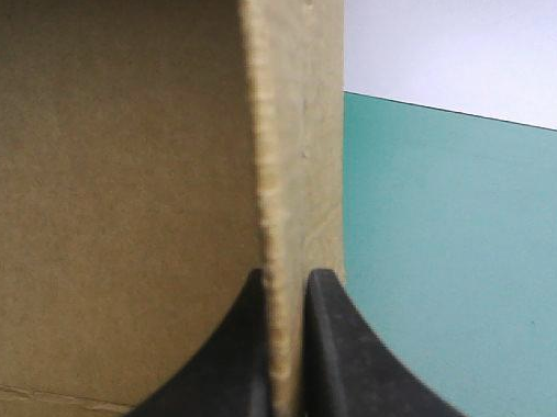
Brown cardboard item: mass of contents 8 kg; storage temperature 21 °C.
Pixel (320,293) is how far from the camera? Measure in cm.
10.6 cm
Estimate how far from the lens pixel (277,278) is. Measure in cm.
8.4 cm
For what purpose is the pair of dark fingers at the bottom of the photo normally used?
Gripping objects
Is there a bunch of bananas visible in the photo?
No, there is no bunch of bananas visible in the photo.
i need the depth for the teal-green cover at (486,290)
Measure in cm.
49.1 cm
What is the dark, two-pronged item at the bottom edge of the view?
A gripper
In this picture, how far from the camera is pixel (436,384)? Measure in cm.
45.5 cm
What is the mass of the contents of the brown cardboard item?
The mass of the contents of the brown cardboard item is 8 kg.
